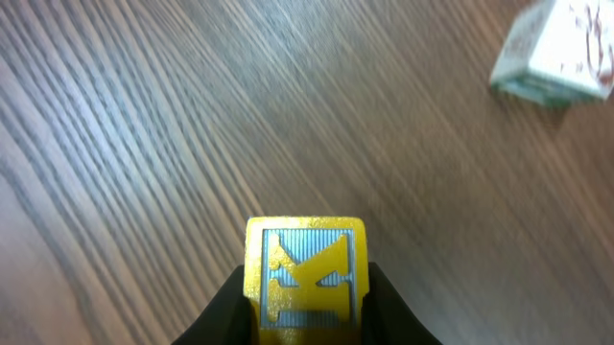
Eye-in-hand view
Query: closer to camera: the spot at pixel x=399, y=172 or the pale cube?
Result: The pale cube is nearer the lens.
